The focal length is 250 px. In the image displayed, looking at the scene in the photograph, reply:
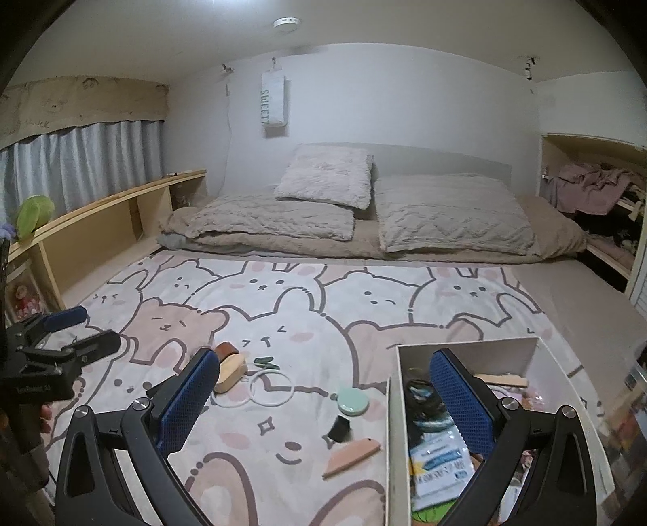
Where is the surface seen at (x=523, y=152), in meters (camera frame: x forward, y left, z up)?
(0.934, -1.104, 0.708)

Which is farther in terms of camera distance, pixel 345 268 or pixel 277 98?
pixel 277 98

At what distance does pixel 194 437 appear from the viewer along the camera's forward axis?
0.950 ft

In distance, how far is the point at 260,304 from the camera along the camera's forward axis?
2.048 ft

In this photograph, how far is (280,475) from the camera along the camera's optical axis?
0.824 feet

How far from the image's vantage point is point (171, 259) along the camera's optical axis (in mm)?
843

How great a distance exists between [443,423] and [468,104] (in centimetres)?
137.8

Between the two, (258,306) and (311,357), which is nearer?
(311,357)

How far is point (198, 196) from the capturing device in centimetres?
127.7

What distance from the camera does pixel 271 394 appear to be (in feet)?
1.252

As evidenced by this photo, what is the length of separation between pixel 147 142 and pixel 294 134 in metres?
0.878

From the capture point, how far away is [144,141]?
98.2 centimetres

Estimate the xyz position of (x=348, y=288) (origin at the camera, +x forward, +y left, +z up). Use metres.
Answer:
(0.680, -0.061, -0.027)

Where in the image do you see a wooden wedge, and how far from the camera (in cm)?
[352, 455], 26.9 cm

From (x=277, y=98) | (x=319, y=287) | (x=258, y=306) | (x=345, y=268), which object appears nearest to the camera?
(x=258, y=306)

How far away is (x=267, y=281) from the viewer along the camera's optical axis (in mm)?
732

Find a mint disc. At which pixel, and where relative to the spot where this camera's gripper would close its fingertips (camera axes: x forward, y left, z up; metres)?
(353, 403), offset (0.226, -0.041, -0.157)

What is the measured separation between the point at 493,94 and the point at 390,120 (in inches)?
25.09

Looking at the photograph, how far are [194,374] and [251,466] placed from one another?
28.4 centimetres
